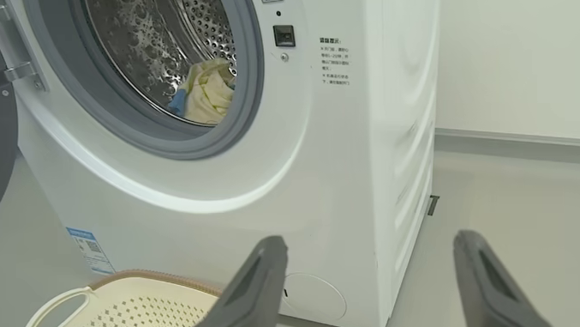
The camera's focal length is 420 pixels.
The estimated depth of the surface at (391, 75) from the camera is 488 millimeters.
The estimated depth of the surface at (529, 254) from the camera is 761 millimeters.
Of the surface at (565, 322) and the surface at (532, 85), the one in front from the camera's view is the surface at (565, 322).
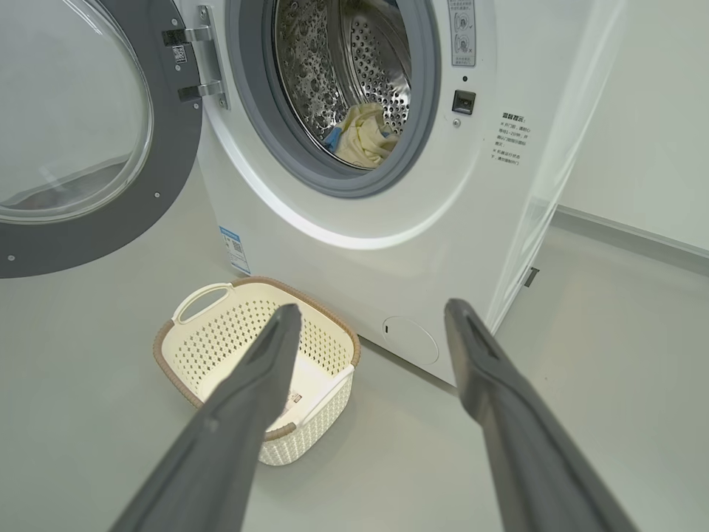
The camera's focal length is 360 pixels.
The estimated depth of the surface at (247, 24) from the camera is 501 millimeters.
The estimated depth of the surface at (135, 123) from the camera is 507 millimeters.
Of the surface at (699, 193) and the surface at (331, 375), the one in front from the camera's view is the surface at (331, 375).
